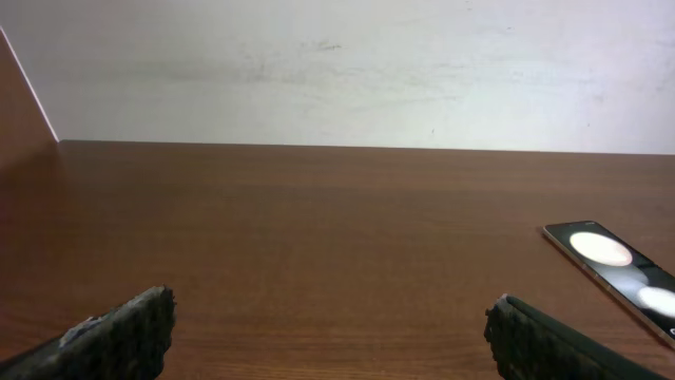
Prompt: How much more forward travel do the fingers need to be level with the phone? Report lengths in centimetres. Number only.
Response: 18.7

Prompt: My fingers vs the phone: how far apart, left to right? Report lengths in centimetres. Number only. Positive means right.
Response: 28.7

